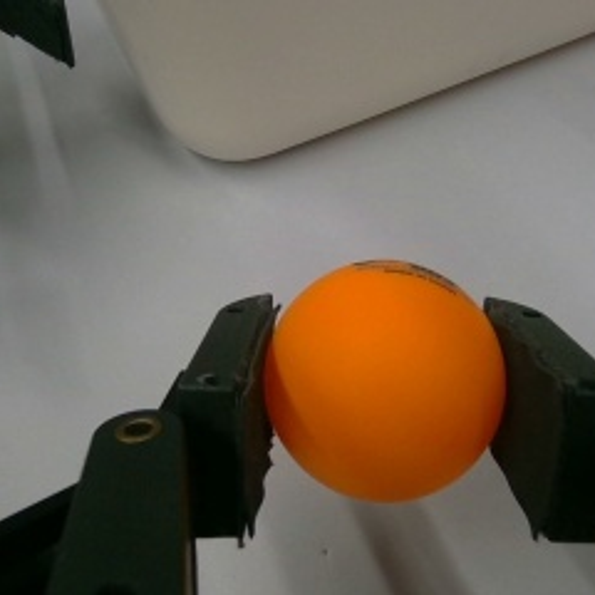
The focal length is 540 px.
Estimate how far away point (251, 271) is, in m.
0.18
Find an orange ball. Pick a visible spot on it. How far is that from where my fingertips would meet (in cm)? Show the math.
Where the fingertips would meet: at (366, 328), depth ≈ 11.2 cm
Orange ball: at (385, 387), depth ≈ 6.5 cm
Forward = object depth − fingertip depth = 6.5 − 11.2 = -4.7 cm
Right of the fingertips ≈ -0.1 cm
Down from the fingertips ≈ 0.4 cm
Distance = √(forward² + right² + down²) = √((-4.7)² + (-0.1)² + 0.4²) = 4.7 cm
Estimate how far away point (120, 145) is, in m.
0.23
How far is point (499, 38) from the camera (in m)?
0.21
